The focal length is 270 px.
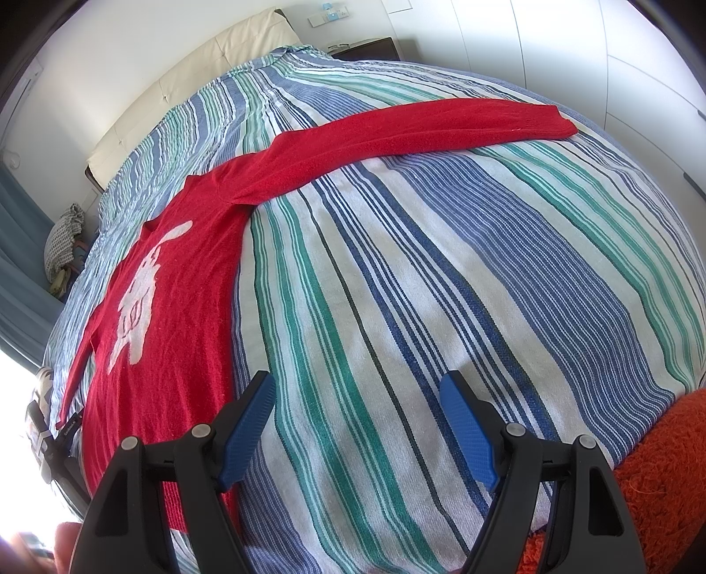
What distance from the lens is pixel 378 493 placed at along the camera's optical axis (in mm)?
96

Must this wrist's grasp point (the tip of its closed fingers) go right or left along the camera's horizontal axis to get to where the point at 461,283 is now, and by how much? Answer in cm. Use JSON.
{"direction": "right", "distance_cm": 5.2}

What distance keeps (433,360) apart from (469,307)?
3.1 cm

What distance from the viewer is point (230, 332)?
0.169 meters

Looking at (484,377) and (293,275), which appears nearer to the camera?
(484,377)

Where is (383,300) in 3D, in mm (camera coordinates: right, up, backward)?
(15, 0, -143)

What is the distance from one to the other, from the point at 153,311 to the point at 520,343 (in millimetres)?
307

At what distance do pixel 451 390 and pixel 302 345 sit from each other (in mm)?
84

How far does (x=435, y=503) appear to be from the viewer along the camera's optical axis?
86 millimetres

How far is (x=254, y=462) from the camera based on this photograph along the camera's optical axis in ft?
0.400

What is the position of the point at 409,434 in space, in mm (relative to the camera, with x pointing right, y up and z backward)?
(23, -57, -105)

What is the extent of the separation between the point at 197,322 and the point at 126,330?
0.575 ft

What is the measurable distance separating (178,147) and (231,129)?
0.691 meters

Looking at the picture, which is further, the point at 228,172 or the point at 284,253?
the point at 228,172

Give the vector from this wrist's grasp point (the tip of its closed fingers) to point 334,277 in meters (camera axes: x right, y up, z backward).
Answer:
(-0.014, 0.051, -0.034)

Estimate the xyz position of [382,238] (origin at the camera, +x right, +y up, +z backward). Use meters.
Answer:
(0.017, 0.039, -0.164)

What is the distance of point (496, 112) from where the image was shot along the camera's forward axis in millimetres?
175

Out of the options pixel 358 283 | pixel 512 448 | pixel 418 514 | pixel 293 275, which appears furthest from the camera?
pixel 293 275

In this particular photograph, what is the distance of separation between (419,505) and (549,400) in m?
0.070

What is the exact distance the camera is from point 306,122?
311mm

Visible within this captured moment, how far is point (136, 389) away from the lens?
0.580 ft

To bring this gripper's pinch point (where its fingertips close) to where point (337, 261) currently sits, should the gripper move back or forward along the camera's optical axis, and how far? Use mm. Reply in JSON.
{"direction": "forward", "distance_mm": 39}

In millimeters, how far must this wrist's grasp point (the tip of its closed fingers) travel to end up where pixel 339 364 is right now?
11

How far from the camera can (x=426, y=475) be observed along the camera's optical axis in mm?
93

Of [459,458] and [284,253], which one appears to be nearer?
[459,458]

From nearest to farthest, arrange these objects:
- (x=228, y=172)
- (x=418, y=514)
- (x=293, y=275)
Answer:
(x=418, y=514) < (x=293, y=275) < (x=228, y=172)

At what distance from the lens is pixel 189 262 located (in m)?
0.236
